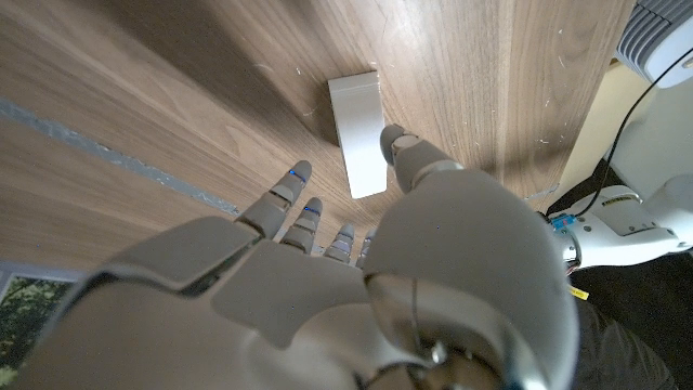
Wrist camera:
Is it the spot at (251, 22) or the spot at (525, 115) that's farther from the camera? -> the spot at (525, 115)
Is it the spot at (554, 90) or the spot at (519, 142) that's farther from the camera? -> the spot at (519, 142)
Is it the spot at (90, 187) or the spot at (259, 72) that's farther from the camera? -> the spot at (90, 187)
I need the actual distance from the spot at (429, 79) to the spot at (90, 187), not the on-screen one. -> 362 mm
What is the direct line distance between the spot at (251, 22) and the spot at (554, 90)? -> 333 mm
From the camera, how far is the spot at (429, 79)? -> 238 mm
What is the direct line distance between the spot at (525, 115) and the spot at (519, 142)? -> 56 mm
